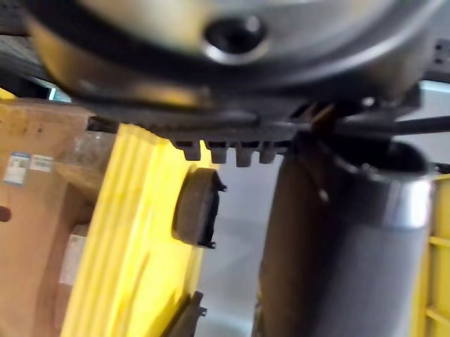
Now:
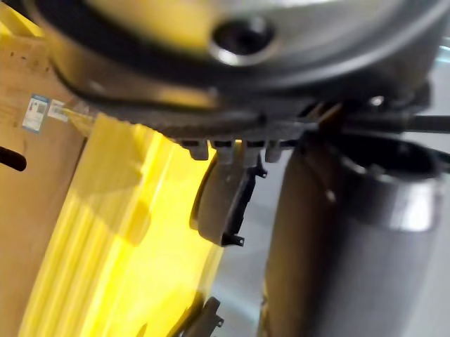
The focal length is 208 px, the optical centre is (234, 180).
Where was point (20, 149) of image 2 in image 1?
[3, 202]
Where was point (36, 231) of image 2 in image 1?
[26, 274]
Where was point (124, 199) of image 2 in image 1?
[133, 211]
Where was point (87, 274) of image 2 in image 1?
[112, 263]
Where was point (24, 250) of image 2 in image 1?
[15, 295]
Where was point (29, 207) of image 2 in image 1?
[17, 253]
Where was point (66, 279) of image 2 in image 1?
[97, 271]
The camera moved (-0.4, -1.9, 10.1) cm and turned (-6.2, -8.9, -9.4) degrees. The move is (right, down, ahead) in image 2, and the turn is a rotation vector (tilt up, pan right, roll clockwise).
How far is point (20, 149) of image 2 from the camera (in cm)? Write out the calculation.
In image 1: (3, 202)
Lens distortion: too large to triangulate
Estimated depth: about 36.4 cm
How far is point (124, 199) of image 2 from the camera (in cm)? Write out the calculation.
In image 1: (133, 211)
Lens distortion: small
Without the rotation = (133, 211) rotated by (6.2, 8.9, 9.4) degrees = (169, 174)
Shift in x = 169 - 124 = 45 px
Pixels from centre = 169 - 234 = -65 px
Depth = (focal length * move right - pixels from centre * move ahead) / shift = (208 * (-0.4) - (-65) * 10.1) / 45 = (-83.2 - (-656.5)) / 45 = 573.3 / 45 = 12.7 cm
